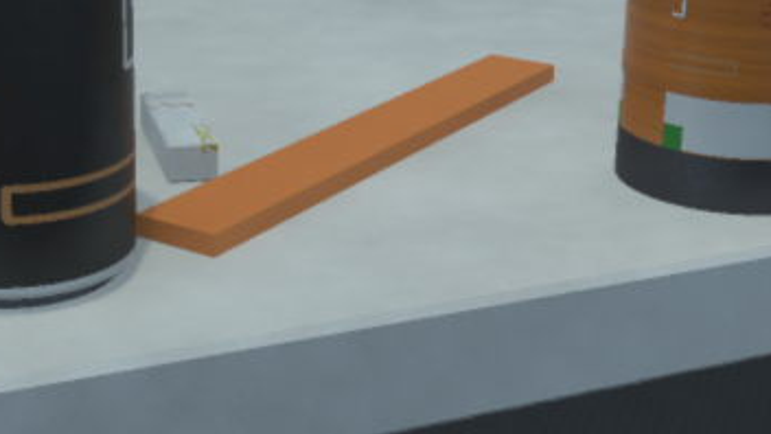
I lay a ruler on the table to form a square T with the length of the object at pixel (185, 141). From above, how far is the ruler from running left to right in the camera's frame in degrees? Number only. 18
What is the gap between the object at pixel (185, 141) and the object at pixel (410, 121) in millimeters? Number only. 8
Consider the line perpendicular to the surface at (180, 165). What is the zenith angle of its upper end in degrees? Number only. 90
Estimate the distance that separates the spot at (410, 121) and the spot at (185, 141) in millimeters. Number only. 74
